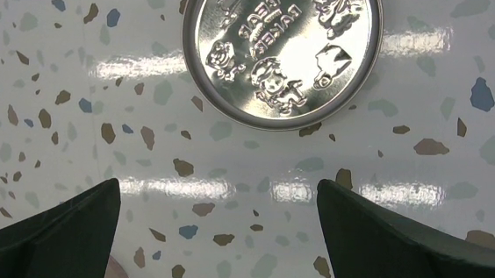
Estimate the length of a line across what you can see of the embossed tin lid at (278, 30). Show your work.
Actual span ≈ 14.0 cm
Edge pixels: (183, 30), (382, 30)
Span in the image = 382 - 183 = 199 px
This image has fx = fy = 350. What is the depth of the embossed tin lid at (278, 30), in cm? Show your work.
Distance from the camera = focal length * actual span / span in the image = 350 * 14.0 / 199 = 24.6 cm
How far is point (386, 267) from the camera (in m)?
0.087
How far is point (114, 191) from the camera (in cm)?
14.2
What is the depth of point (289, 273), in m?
0.279
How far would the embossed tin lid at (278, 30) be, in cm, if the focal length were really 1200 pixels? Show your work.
Distance from the camera = focal length * actual span / span in the image = 1200 * 14.0 / 199 = 84.4 cm
